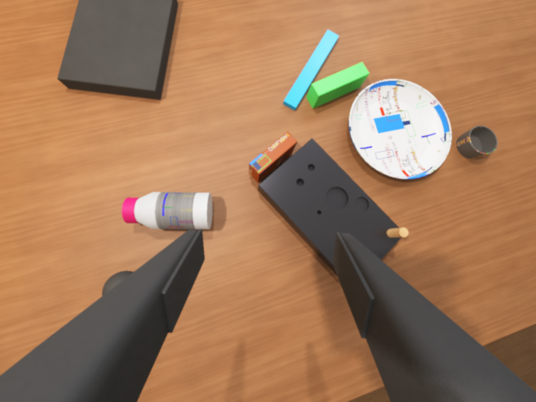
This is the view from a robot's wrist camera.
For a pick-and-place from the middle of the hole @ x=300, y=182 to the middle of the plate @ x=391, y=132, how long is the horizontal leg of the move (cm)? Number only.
16.8

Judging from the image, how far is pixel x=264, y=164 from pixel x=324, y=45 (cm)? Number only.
22.1

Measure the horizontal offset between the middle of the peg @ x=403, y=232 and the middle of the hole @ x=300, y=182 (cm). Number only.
12.7

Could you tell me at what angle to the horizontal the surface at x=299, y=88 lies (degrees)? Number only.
0

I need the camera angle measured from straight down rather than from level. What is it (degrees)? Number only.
11

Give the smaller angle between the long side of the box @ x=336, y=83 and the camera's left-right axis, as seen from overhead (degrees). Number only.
28

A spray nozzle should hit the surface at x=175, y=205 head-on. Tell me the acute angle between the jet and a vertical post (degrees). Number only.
7

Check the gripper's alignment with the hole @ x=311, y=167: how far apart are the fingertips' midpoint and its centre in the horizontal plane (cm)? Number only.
11.7

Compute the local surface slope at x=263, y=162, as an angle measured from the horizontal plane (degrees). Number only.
1

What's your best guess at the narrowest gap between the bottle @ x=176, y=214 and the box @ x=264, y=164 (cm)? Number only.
5.6

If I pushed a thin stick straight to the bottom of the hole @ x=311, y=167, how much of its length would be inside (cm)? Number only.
0.6

